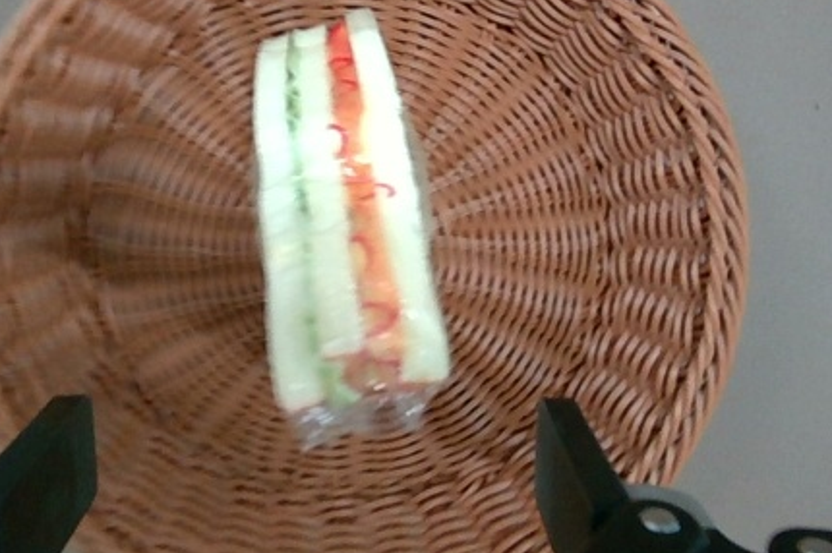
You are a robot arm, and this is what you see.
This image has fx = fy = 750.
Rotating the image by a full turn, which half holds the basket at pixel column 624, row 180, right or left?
right
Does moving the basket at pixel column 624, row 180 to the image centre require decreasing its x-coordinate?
yes
